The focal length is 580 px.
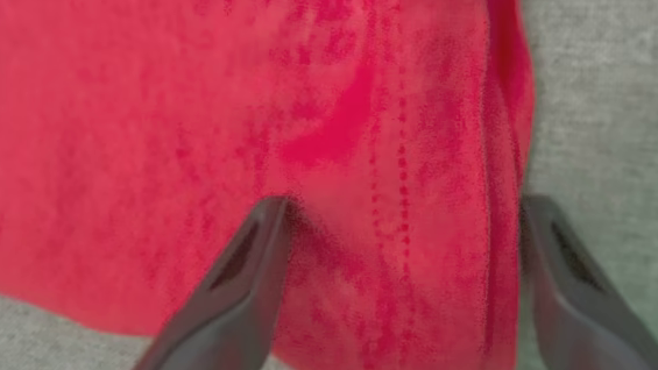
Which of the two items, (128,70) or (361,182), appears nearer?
(361,182)

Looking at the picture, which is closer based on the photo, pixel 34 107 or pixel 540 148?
pixel 540 148

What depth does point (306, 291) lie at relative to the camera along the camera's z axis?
0.361 feet

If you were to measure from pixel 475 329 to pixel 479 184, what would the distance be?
0.083 feet

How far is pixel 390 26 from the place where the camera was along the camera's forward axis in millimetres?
96

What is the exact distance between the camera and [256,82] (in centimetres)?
11.0

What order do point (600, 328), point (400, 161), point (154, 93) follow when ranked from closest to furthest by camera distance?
point (600, 328), point (400, 161), point (154, 93)

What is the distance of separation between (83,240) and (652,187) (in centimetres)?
11.3

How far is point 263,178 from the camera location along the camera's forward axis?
0.369 ft

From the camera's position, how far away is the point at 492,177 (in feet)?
0.310

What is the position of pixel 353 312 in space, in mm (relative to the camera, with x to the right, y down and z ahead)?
(5, 24, 106)

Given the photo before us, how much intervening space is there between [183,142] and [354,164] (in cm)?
3.8

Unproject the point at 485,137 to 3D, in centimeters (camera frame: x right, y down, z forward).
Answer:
(2.6, -0.8, 9.4)

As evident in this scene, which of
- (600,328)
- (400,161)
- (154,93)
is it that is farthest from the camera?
(154,93)

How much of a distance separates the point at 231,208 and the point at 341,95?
0.032 meters

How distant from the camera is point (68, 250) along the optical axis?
131mm

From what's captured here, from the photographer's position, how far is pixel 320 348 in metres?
0.110

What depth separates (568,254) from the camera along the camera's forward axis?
8.6 centimetres

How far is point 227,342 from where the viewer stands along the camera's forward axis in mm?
79

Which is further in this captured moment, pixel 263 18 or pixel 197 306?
pixel 263 18

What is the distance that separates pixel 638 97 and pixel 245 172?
7.2 centimetres

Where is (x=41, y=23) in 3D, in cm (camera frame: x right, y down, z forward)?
(-6.1, -3.5, 12.9)

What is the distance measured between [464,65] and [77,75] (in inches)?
3.26
